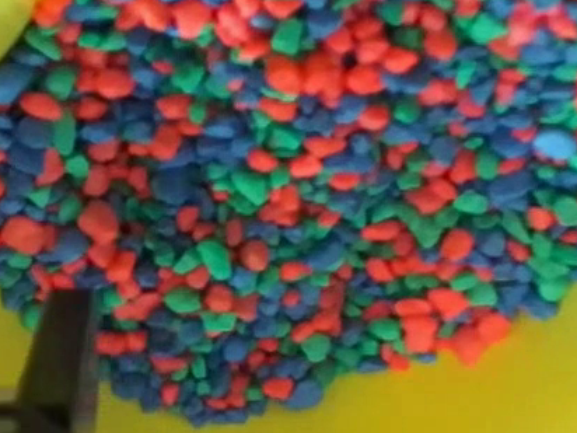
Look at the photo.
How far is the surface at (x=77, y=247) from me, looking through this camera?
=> I'd say 8.6 in.
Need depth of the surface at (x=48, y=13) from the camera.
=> Maybe 7.3 in.
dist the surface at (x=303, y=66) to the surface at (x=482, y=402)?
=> Approximately 4.1 in.
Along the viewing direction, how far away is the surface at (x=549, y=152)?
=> Approximately 8.5 in.
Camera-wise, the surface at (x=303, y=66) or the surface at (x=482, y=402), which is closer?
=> It looks like the surface at (x=303, y=66) is nearer.
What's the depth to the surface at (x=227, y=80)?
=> The camera is 7.7 in from the surface at (x=227, y=80).
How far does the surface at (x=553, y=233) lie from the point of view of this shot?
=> It's 9.2 in away.
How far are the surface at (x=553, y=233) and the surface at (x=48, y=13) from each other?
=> roughly 4.7 in
